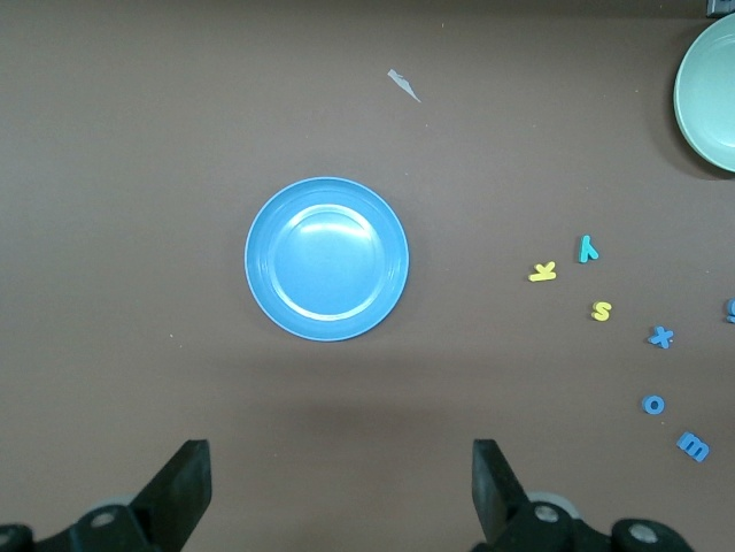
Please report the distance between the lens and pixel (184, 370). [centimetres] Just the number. 56.6
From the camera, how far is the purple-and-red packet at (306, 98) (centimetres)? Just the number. no purple-and-red packet in this image
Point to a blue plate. (326, 257)
